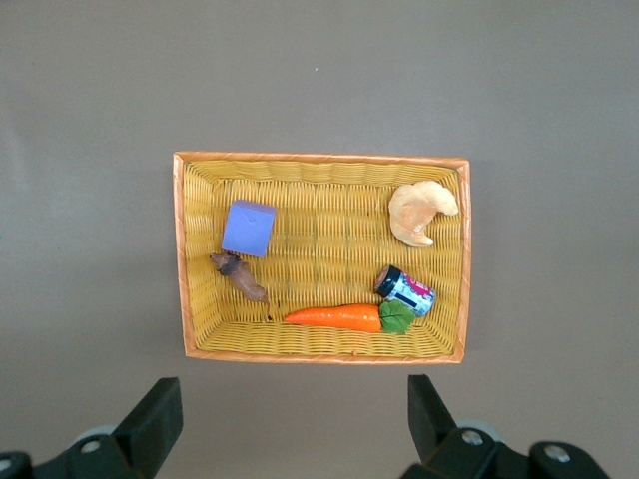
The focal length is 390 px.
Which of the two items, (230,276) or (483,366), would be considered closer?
(230,276)

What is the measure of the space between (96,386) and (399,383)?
0.48 metres

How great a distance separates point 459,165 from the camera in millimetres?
509

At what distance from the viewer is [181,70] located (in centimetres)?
55.9

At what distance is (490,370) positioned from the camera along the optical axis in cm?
60.8

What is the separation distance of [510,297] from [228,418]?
484 millimetres

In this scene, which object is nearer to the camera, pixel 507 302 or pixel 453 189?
pixel 453 189

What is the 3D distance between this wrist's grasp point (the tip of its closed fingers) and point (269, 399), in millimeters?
492

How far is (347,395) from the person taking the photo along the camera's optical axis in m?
0.61

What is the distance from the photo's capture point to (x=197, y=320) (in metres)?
0.54

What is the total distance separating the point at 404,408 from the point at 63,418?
546 millimetres

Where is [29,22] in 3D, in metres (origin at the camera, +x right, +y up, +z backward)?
(-0.420, 0.314, -0.552)

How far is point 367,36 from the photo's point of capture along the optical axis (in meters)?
0.55

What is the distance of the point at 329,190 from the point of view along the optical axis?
569mm

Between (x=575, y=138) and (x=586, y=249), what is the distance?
0.17 m

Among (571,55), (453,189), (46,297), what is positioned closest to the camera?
(453,189)

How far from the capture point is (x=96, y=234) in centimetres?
58.4

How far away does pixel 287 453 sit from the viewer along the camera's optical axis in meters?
0.62

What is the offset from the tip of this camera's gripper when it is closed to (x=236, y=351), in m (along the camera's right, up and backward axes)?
(-0.109, -0.096, -0.378)

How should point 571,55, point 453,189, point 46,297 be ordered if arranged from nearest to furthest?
point 453,189
point 571,55
point 46,297

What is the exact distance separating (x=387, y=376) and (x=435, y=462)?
0.55 metres

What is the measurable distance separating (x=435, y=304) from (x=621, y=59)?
446 millimetres

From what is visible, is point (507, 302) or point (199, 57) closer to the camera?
point (199, 57)

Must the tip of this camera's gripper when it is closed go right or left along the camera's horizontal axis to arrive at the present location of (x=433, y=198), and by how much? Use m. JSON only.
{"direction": "right", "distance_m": 0.159}

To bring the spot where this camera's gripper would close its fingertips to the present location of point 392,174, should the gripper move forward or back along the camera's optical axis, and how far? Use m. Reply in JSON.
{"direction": "forward", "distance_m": 0.367}

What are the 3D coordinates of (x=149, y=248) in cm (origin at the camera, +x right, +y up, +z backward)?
(-26.3, -1.2, -58.7)

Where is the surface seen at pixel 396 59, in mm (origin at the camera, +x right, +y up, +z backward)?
(109, 264, -557)
